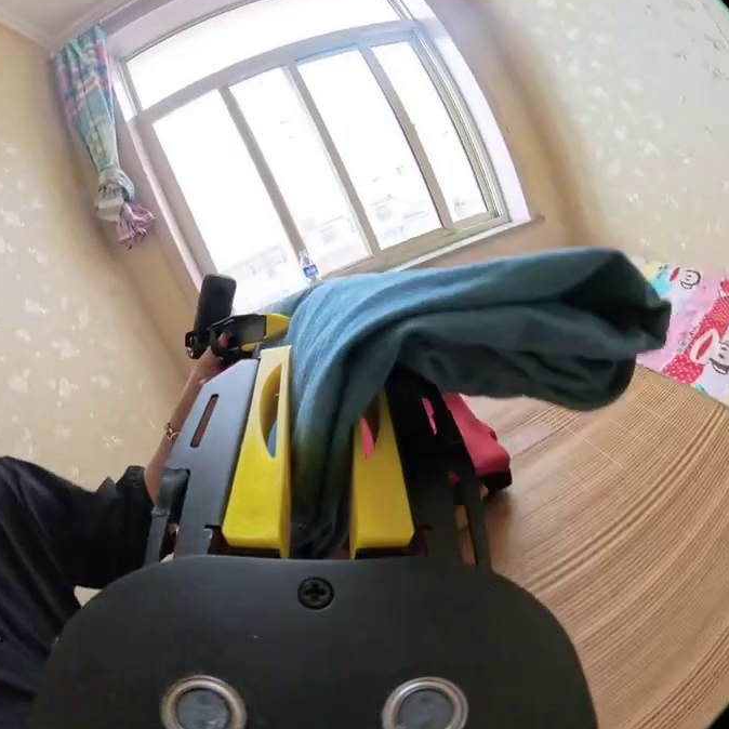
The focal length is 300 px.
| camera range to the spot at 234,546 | 55 mm |
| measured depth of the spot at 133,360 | 1038 mm |
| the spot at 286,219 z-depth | 1367 mm |
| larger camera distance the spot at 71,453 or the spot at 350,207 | the spot at 350,207 |
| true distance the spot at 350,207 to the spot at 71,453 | 1569 mm |
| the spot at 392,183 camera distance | 1441 mm |
